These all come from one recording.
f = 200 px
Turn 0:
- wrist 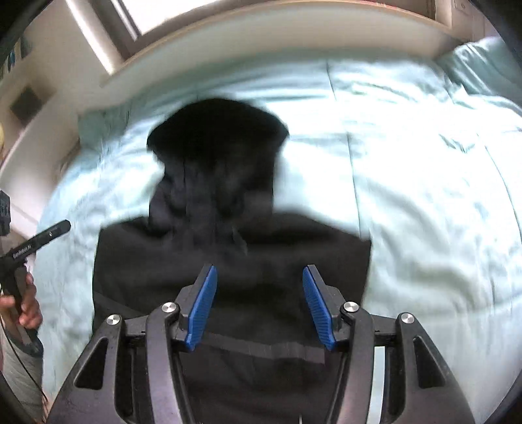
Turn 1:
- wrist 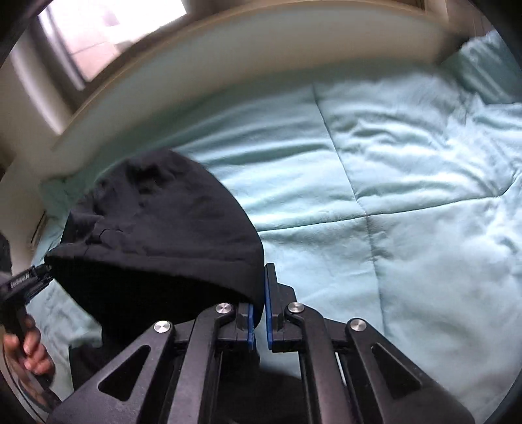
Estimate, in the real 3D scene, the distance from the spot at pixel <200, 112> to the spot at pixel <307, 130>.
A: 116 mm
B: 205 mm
B: 205 mm
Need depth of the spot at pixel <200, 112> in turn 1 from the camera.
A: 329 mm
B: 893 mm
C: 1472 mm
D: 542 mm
A: 329 mm
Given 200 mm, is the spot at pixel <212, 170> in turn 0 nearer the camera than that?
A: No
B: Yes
A: No
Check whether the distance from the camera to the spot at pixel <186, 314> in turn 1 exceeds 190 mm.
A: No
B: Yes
A: No
